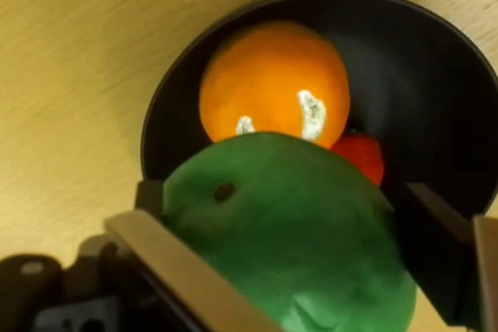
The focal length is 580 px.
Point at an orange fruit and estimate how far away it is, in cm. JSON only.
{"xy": [273, 79], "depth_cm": 25.4}
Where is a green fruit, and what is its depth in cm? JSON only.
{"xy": [277, 211], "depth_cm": 14.0}
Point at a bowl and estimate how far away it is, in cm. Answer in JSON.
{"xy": [430, 108], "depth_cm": 30.7}
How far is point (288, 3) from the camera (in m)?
0.248
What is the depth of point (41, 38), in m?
0.339
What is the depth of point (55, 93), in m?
0.357
